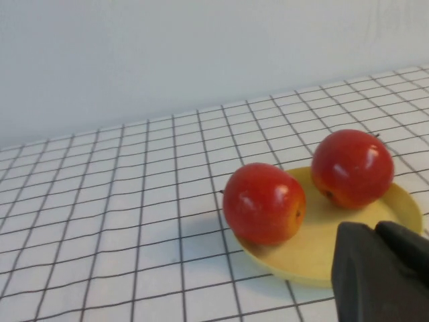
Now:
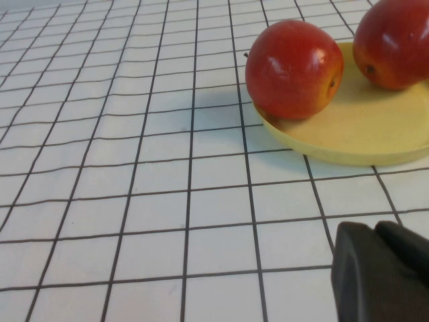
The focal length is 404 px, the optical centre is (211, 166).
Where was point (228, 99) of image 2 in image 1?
[211, 226]
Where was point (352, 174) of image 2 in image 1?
[328, 294]
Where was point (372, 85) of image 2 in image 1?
[334, 205]
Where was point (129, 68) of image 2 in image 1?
[118, 201]
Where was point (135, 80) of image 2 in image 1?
[125, 213]
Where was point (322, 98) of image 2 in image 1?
[292, 226]
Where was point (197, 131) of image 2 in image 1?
[186, 261]
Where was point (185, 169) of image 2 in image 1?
[179, 303]
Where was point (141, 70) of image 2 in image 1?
[129, 202]
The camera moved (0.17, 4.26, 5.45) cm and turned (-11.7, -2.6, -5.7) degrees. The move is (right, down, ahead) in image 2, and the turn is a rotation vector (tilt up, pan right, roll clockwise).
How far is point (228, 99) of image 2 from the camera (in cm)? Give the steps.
In image 1: (211, 226)
Lens distortion: small
Without the rotation = (211, 226) rotated by (11.7, 2.6, 5.7) degrees = (227, 144)
Parallax in y = 144 - 99 = 45 px
Pixels from centre = 144 - 166 = -22 px
Depth = (focal length · move down - pixels from centre · move ahead) / parallax = (404 · 4.26 - (-22) · 5.45) / 45 = (1721.04 - (-119.9)) / 45 = 1840.94 / 45 = 40.9 cm
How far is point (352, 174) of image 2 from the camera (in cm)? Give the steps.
In image 1: (328, 294)
Lens distortion: small
Without the rotation = (328, 294) rotated by (11.7, 2.6, 5.7) degrees = (333, 220)
Parallax in y = 220 - 174 = 46 px
Pixels from centre = 220 - 166 = 54 px
Depth = (focal length · move down - pixels from centre · move ahead) / parallax = (404 · 4.26 - 54 · 5.45) / 46 = (1721.04 - 294.3) / 46 = 1426.74 / 46 = 31.0 cm
